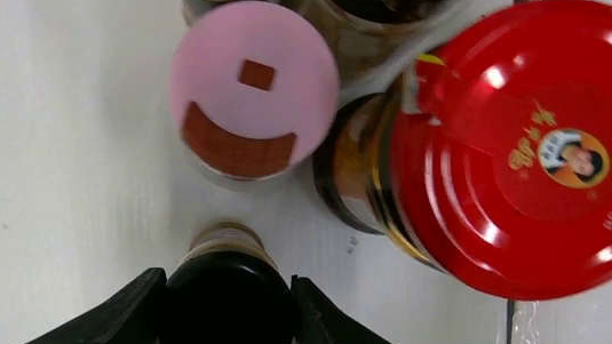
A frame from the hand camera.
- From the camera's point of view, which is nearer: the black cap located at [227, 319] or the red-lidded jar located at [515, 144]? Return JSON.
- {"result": "red-lidded jar"}
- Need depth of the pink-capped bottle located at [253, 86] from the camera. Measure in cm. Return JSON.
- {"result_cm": 12.0}
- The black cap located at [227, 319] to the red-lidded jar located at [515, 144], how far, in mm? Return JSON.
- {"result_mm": 85}
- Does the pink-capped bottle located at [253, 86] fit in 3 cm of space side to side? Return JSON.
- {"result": false}
